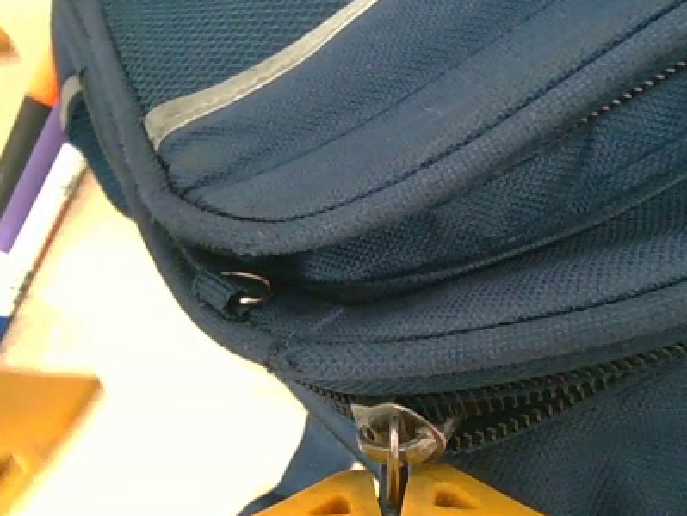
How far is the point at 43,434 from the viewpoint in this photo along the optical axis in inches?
4.38

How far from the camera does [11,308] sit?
37.6 centimetres

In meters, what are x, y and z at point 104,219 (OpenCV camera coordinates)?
(-0.121, -0.020, 0.353)

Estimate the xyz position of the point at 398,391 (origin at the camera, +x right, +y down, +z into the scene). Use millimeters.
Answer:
(7, 17, 87)

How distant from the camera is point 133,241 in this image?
337mm

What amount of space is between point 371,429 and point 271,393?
0.636 ft

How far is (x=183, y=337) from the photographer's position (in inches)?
12.05

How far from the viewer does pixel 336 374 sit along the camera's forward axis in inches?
3.39

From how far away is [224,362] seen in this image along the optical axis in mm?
290

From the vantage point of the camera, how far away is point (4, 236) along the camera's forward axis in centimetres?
38.2

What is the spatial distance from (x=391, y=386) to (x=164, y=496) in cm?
23.8

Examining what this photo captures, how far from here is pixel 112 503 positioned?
0.31 meters

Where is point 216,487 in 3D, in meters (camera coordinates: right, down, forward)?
(-0.051, 0.094, 0.279)

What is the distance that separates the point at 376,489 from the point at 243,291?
3.3cm

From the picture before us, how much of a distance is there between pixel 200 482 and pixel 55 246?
0.16 metres

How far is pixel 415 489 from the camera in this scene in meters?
0.08

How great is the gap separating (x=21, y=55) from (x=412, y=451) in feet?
1.40

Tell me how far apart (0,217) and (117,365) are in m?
0.13
